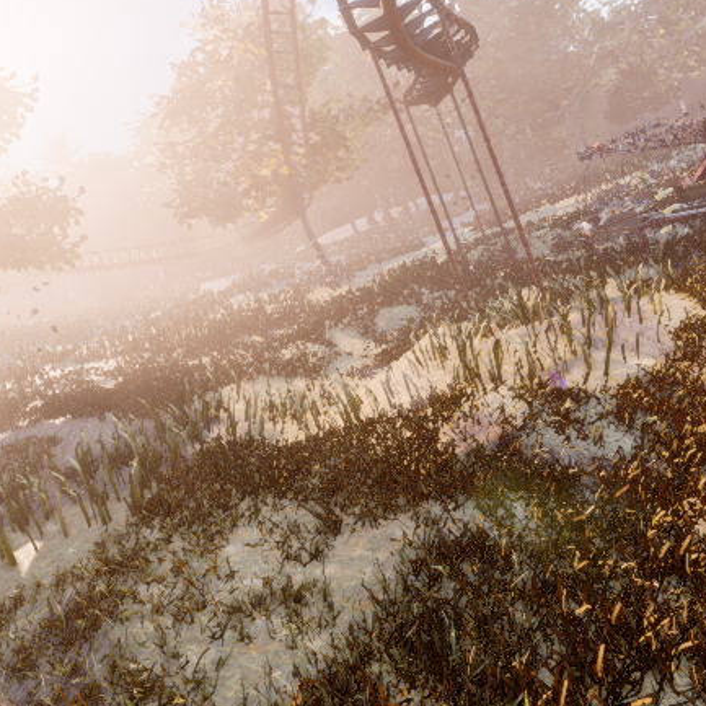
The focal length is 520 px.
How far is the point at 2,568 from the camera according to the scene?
899cm

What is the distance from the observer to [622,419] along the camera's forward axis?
969 centimetres

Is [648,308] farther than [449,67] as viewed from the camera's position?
No

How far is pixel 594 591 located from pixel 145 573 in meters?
5.90

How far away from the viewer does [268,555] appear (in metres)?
8.06

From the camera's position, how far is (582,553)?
23.0ft

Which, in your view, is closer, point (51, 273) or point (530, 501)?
point (530, 501)

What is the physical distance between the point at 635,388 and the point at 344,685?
24.8 feet

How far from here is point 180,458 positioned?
12.2 m

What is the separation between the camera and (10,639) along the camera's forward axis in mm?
6925

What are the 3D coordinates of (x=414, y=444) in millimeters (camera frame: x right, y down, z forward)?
(1089, 1646, 10131)

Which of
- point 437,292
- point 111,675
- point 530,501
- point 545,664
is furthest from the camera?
point 437,292

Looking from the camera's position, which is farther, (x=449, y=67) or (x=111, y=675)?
(x=449, y=67)

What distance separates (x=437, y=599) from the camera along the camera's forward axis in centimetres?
611

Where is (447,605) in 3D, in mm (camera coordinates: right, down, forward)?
(1020, 2823, 6395)

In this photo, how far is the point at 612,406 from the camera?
34.0 ft

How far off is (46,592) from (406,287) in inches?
806

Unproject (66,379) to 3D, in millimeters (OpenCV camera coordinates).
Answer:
(-14772, 1304, 25541)

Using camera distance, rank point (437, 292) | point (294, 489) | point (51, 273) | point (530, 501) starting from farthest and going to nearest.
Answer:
point (51, 273)
point (437, 292)
point (294, 489)
point (530, 501)

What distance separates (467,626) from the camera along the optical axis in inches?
217

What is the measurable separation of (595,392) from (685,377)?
59.7 inches

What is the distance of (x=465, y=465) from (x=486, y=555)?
202 cm

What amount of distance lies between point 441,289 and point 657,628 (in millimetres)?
20885
